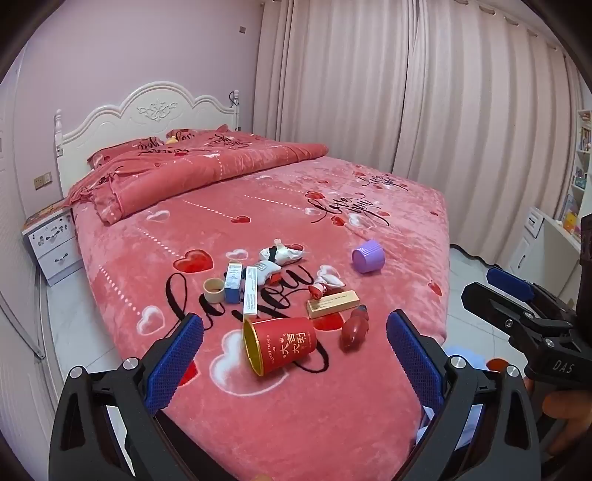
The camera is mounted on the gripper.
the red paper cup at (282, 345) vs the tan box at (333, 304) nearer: the red paper cup
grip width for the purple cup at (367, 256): 7.3 cm
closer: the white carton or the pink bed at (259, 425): the pink bed
